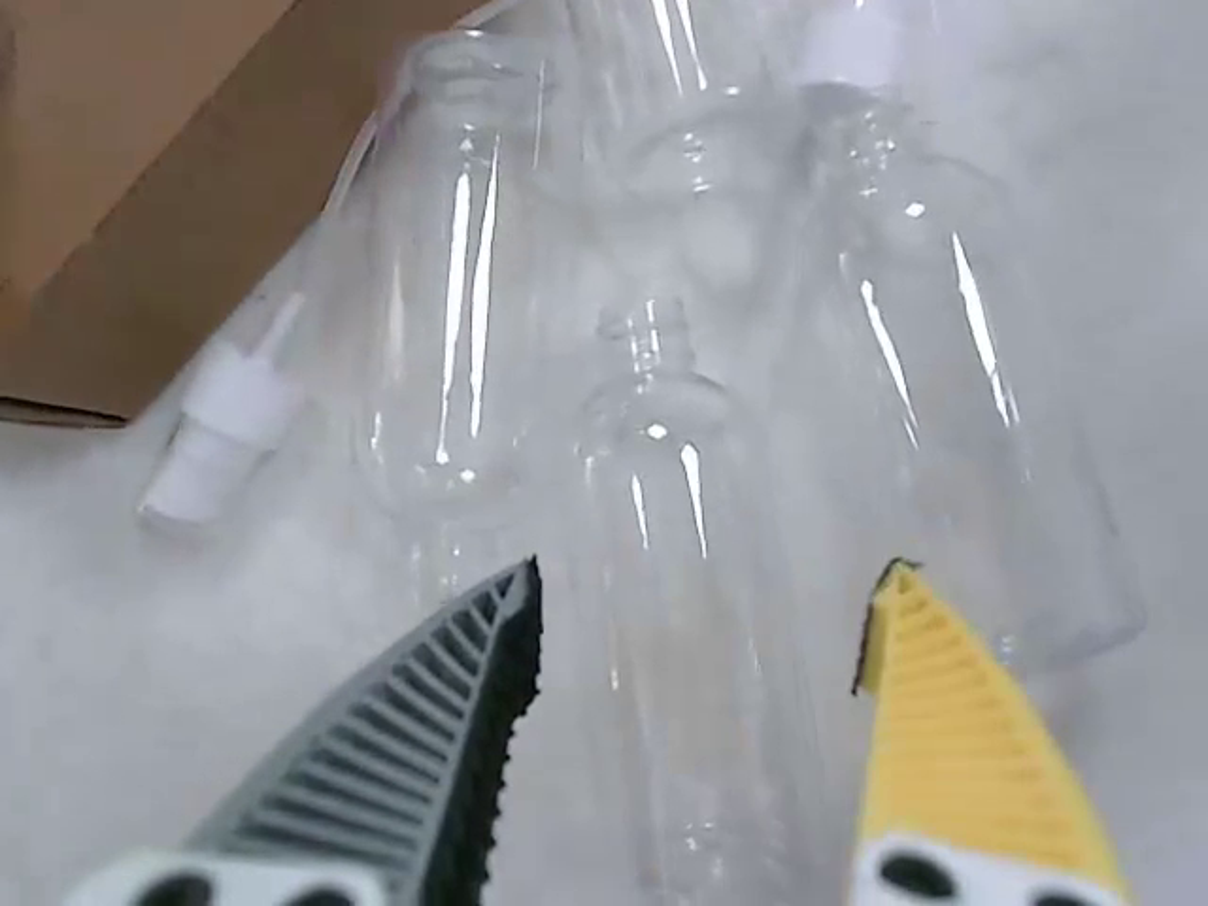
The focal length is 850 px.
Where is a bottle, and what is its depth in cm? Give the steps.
Pixel: (699, 706)
Opposite edges: (585, 620), (787, 592)
Size in the image = √((787 − 585)² + (620 − 592)²) = 204 px
Real size ≈ 4.7 cm
Depth = focal length × real size ÷ size in the image = 850 × 4.7 ÷ 204 = 19.6 cm
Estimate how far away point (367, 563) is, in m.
0.206
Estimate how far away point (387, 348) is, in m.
0.213
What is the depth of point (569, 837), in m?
0.194
